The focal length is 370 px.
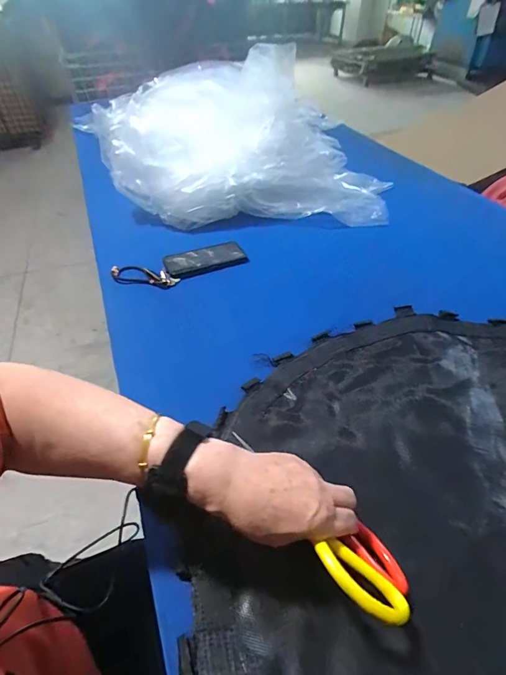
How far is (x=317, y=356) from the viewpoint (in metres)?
0.57

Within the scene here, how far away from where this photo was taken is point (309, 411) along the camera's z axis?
513 millimetres

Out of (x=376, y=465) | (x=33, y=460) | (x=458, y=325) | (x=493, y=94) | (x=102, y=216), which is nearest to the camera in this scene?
(x=33, y=460)

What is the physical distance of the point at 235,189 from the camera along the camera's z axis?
841 millimetres

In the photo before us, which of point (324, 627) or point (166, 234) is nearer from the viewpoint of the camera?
point (324, 627)

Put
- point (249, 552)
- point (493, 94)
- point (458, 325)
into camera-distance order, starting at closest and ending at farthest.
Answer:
point (249, 552)
point (458, 325)
point (493, 94)

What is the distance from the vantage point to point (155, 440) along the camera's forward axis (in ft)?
1.03

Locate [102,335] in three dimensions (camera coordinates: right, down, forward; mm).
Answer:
(-679, -10, 1674)

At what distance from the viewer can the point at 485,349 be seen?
569 mm

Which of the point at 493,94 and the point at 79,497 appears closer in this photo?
the point at 79,497

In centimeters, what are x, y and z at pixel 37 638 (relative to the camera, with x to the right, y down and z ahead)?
(-19.8, 27.7, 34.1)

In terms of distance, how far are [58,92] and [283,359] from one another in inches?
100.00

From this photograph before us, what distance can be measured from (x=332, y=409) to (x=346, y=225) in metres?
0.52

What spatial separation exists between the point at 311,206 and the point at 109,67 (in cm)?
187.9

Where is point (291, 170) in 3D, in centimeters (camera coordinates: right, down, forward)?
(9.4, -40.9, 90.7)

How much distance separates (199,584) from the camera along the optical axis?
0.35 meters

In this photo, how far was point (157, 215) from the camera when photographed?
0.92 meters

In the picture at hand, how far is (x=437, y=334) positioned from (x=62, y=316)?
1610 mm

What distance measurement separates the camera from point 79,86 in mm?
1860

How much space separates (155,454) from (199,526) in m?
0.12

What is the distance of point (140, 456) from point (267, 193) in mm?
734

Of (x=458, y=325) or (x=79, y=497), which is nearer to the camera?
(x=458, y=325)

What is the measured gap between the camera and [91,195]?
3.543ft
